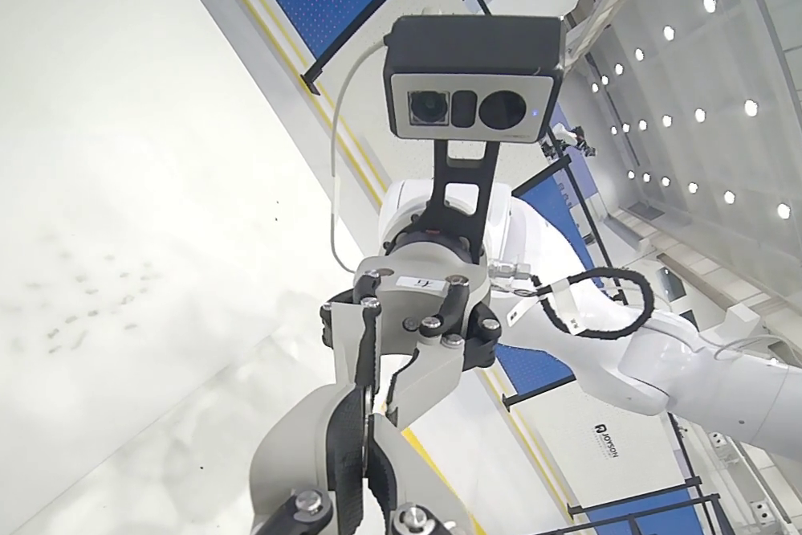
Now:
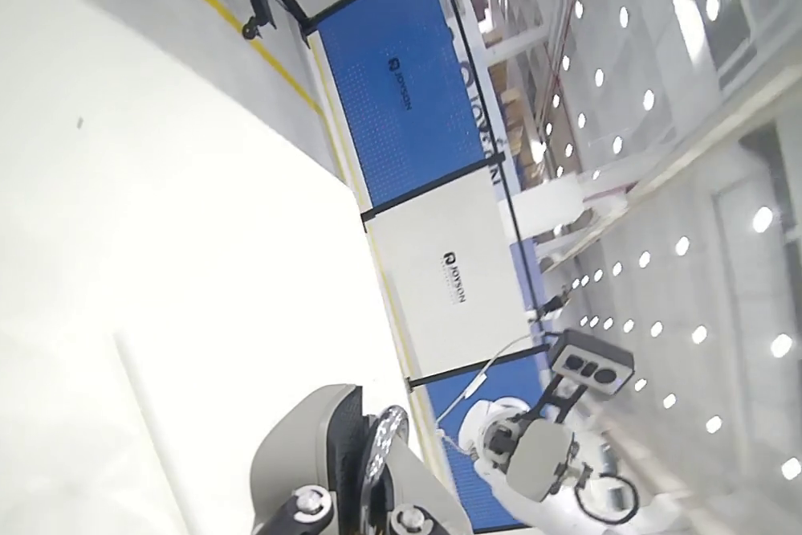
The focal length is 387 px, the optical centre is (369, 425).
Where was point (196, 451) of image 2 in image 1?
out of view
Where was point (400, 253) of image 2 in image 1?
[367, 107]
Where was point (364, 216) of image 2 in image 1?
[307, 77]
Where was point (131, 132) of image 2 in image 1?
out of view
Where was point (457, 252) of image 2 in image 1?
hidden
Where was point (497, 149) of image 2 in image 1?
out of view
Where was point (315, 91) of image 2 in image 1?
out of view
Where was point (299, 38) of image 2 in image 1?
out of view
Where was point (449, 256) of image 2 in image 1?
hidden
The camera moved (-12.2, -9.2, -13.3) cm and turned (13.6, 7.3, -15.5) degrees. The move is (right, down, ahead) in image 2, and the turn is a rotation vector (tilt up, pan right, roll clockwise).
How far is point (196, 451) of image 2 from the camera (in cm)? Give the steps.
In image 1: out of view, so can't triangulate
Depth ≈ 25.2 cm
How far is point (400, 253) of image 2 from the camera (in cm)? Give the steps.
In image 1: (367, 107)
Lens distortion: too large to triangulate
Depth ≈ 316.3 cm
